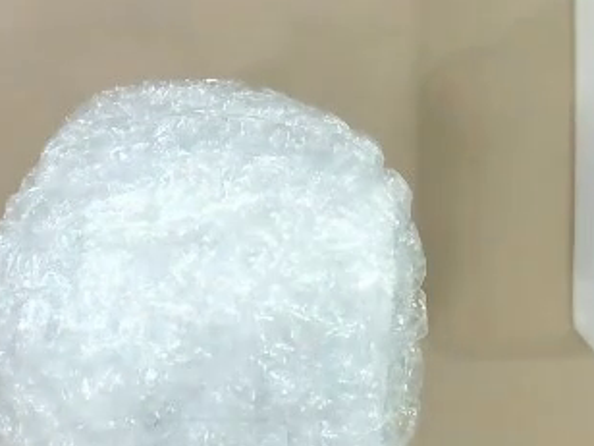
> How much greater is the camera distance to the spot at pixel 10,161 than to the spot at pixel 14,408? Write numbers in words.
Three hundred eighty-five millimetres.
> From where this photo was taken, how far away is the spot at pixel 280,213? Write numbers in words.
One hundred seventeen millimetres.
> Tell me the distance between the camera and the spot at pixel 378,329. Write numbers in words.
One hundred sixteen millimetres.
> Of the spot at pixel 240,167 and the spot at pixel 14,80, is the latter farther from the camera?
Yep.
> What's the spatial distance between the spot at pixel 14,408 and the spot at pixel 280,213? Write numbers in words.
Fifty-seven millimetres.
> From this vantage point, how far off is the spot at pixel 143,116? Write numbers in words.
One hundred thirty-one millimetres.
